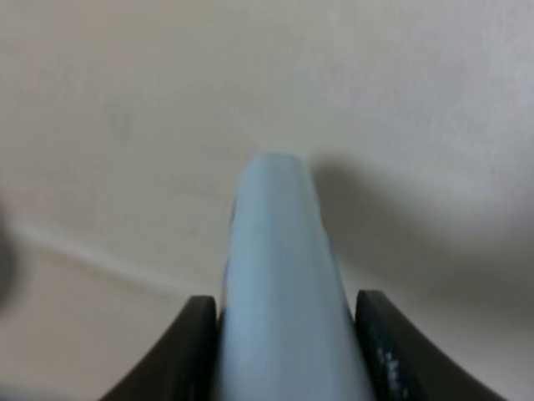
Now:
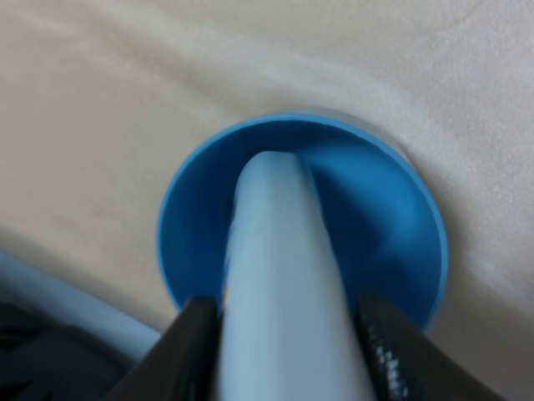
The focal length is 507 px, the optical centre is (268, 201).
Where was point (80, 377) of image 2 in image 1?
out of view
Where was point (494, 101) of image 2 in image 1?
out of view
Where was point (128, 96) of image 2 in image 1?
out of view
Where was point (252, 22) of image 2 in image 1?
out of view
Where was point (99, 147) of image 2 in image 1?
out of view
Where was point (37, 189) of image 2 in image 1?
out of view
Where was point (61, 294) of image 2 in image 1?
out of view
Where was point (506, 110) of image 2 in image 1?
out of view
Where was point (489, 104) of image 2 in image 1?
out of view
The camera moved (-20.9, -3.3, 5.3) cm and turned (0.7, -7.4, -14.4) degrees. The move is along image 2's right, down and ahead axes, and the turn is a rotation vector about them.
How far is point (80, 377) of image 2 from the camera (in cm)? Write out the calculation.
In image 1: out of view, so can't triangulate
Depth by eye ≈ 43.8 cm
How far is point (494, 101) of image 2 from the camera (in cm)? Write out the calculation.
In image 1: out of view, so can't triangulate
Depth by eye ≈ 22.0 cm
